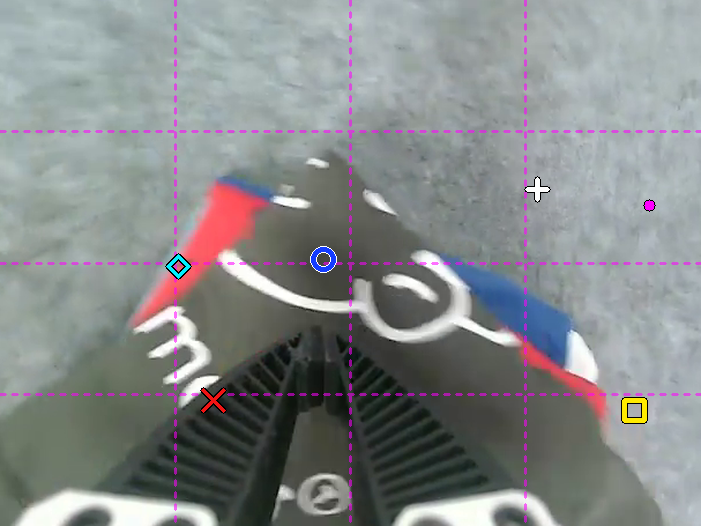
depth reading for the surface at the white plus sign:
25.3 cm
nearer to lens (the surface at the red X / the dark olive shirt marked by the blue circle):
the surface at the red X
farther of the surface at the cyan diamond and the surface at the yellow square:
the surface at the yellow square
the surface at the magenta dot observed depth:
27.1 cm
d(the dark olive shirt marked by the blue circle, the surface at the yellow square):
20.9 cm
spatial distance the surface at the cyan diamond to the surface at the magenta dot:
23.8 cm
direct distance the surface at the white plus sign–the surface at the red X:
20.2 cm
